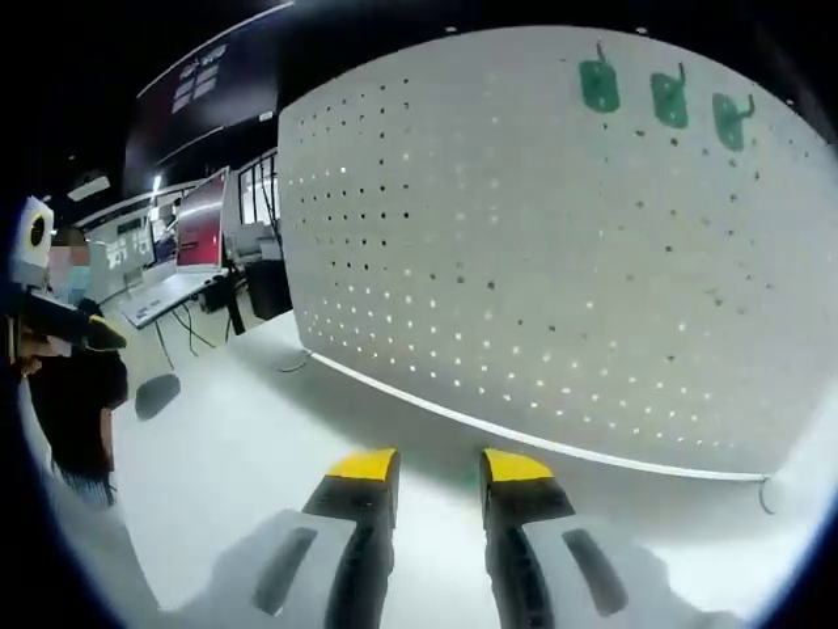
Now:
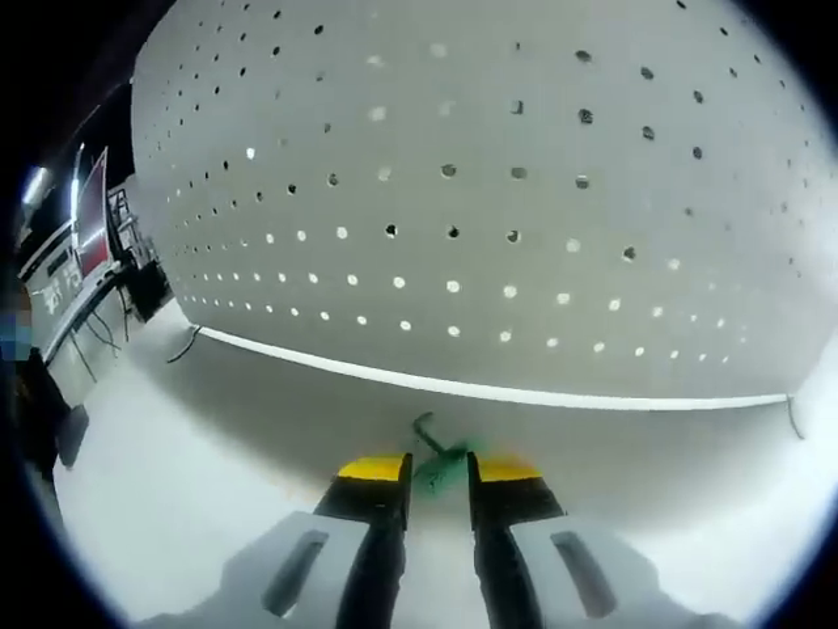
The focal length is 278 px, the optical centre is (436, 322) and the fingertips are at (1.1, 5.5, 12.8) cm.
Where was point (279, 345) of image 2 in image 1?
[376, 378]
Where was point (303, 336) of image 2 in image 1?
[394, 372]
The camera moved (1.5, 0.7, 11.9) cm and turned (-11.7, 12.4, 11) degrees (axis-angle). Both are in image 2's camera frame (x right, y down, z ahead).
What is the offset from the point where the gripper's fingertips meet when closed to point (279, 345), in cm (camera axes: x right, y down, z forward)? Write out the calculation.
Match in image 1: (376, 378)
Lens distortion: too large to triangulate
Estimated depth ≈ 19.2 cm
Right of the camera ≈ -12.2 cm
Down from the camera ≈ 1.8 cm
From the fingertips = (right, down, depth) − fingertips = (-12.2, 1.8, 19.2) − (1.1, 5.5, 12.8) = (-13.3, -3.7, 6.4) cm
If I closed now, would that point be between the fingertips? no
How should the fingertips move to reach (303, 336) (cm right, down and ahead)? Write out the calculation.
Match in image 1: (394, 372)
Lens distortion: too large to triangulate
Estimated depth ≈ 17.5 cm
Right of the camera ≈ -9.1 cm
Down from the camera ≈ 0.9 cm
From the fingertips = (right, down, depth) − fingertips = (-9.1, 0.9, 17.5) − (1.1, 5.5, 12.8) = (-10.2, -4.6, 4.7) cm
If I closed now, would that point be between the fingertips? no
